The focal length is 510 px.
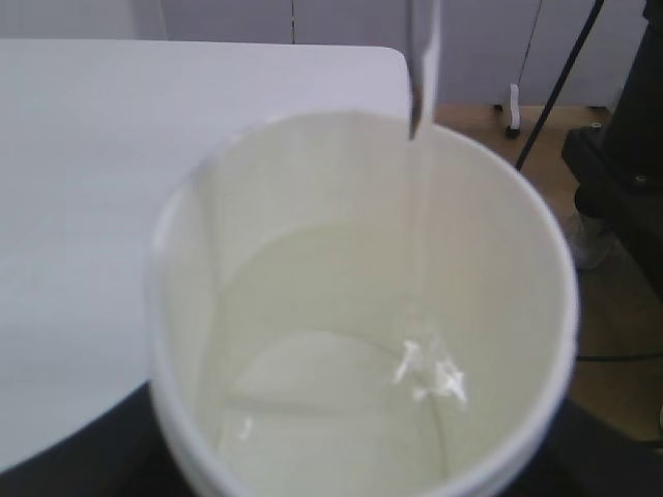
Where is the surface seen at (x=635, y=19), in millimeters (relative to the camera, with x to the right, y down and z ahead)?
(1064, -744, 1797)

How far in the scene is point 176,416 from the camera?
81 mm

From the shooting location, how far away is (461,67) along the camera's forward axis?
186.0cm

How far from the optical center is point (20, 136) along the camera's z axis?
1.393 feet

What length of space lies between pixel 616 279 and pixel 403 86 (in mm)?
1143

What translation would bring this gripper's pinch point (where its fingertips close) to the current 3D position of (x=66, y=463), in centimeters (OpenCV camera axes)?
(-3.7, -0.1, -5.2)

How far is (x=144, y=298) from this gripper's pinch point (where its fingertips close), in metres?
0.205

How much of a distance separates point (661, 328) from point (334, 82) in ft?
3.796

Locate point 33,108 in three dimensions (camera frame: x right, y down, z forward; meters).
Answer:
(-0.268, -0.111, 0.462)

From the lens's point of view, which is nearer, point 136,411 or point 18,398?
point 136,411

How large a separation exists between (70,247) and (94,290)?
0.045m

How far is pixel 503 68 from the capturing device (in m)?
1.880

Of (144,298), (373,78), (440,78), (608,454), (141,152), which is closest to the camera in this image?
(608,454)

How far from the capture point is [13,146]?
16.27 inches

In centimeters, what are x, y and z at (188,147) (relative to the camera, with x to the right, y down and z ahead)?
(-11.8, -6.9, 42.0)

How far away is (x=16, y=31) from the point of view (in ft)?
2.977

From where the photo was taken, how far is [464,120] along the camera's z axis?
203.1cm

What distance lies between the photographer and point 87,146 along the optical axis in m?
0.417

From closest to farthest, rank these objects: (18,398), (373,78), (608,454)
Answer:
(608,454)
(18,398)
(373,78)

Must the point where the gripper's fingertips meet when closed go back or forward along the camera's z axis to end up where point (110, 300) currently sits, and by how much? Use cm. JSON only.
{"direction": "forward", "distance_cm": 17.1}

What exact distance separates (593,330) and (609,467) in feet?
4.422

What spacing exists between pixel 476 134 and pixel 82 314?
73.30 inches

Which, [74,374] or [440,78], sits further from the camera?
[440,78]

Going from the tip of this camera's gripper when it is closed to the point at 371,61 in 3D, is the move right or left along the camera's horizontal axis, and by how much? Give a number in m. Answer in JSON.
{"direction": "right", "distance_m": 0.042}

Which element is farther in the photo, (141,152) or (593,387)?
(593,387)

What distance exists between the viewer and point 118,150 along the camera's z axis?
414 millimetres

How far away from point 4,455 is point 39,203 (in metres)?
0.189
